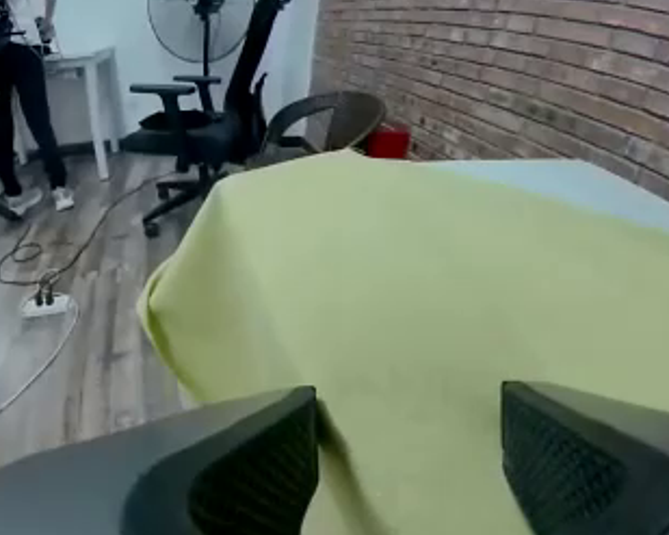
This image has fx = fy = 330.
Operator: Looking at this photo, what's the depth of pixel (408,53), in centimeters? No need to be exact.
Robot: 125 centimeters
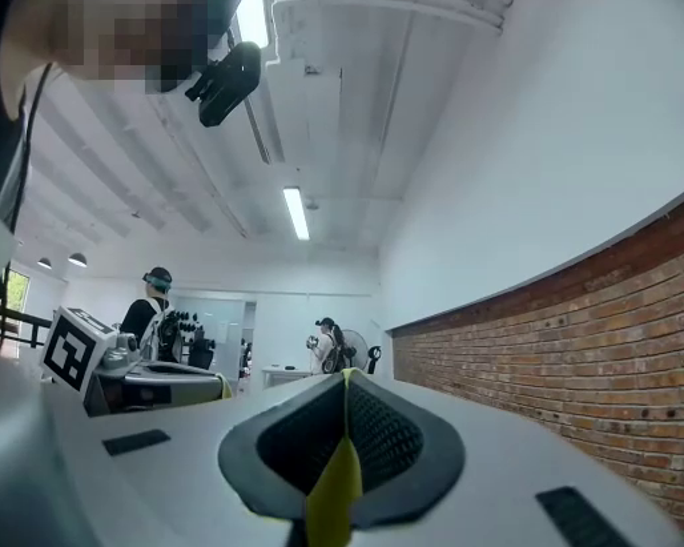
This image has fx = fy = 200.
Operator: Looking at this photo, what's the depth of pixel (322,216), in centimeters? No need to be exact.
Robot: 340 centimeters
